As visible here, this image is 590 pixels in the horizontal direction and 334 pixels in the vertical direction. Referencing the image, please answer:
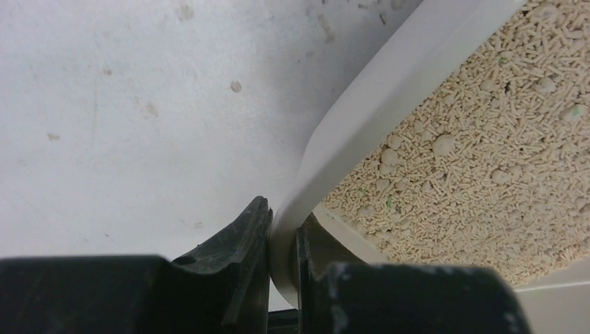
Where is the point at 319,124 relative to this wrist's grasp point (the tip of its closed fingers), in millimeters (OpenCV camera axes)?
(21, -45, 35)

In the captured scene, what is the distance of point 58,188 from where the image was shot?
0.235m

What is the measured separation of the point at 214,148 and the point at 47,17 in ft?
0.375

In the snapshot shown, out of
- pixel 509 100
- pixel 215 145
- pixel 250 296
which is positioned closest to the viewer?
pixel 250 296

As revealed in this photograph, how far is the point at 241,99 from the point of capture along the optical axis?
185 mm

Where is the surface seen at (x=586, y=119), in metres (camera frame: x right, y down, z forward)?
(0.160, -0.028, 0.163)

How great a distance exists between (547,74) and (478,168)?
6.0 centimetres

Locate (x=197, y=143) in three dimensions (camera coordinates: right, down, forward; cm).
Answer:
(-6.5, -1.8, 20.5)

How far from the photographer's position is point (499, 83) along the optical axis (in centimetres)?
15.6

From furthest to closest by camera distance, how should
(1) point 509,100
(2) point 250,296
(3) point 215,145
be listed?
(3) point 215,145
(1) point 509,100
(2) point 250,296

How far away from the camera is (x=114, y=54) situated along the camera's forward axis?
0.565ft

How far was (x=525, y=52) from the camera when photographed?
0.484 ft

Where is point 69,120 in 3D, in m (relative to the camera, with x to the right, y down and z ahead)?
(-0.150, -0.033, 0.199)

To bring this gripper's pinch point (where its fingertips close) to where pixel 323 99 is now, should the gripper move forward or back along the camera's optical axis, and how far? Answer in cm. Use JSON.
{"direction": "forward", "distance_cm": 3.2}

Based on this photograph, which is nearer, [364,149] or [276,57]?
[364,149]

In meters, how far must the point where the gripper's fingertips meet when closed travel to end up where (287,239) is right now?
0.044

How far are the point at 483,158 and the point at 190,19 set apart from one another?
18.7 centimetres

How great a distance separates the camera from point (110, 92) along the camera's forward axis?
0.186 meters

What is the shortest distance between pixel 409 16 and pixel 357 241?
14.9 cm

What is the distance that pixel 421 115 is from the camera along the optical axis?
168 mm

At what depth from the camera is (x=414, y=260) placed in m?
0.233

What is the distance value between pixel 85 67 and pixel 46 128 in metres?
0.061

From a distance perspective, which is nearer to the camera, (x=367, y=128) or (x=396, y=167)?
(x=367, y=128)

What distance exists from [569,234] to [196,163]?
26.4cm

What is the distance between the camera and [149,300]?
0.033 meters

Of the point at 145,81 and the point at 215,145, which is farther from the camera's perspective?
the point at 215,145

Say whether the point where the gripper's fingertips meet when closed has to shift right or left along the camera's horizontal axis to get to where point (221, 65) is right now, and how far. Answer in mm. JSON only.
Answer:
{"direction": "left", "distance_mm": 36}
